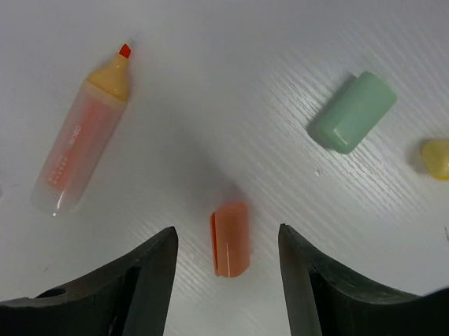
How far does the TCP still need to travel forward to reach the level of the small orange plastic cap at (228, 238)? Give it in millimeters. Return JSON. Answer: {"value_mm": 9}
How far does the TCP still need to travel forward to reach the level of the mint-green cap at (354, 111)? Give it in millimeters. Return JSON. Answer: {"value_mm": 51}
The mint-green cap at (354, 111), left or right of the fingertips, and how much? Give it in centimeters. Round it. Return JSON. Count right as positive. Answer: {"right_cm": 6}
